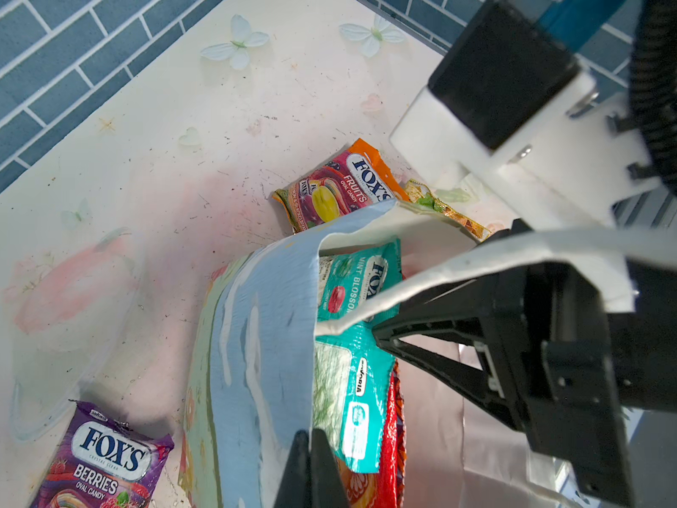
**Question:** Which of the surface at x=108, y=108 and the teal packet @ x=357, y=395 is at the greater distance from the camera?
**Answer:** surface at x=108, y=108

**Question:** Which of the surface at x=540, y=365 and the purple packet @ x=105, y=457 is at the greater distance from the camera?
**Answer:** purple packet @ x=105, y=457

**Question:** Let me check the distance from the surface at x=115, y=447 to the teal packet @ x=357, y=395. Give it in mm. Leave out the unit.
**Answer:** 311

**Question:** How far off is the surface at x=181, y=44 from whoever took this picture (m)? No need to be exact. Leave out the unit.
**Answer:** 0.47

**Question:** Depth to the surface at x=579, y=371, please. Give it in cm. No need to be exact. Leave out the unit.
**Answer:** 10

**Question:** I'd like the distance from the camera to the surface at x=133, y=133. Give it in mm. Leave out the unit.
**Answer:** 419

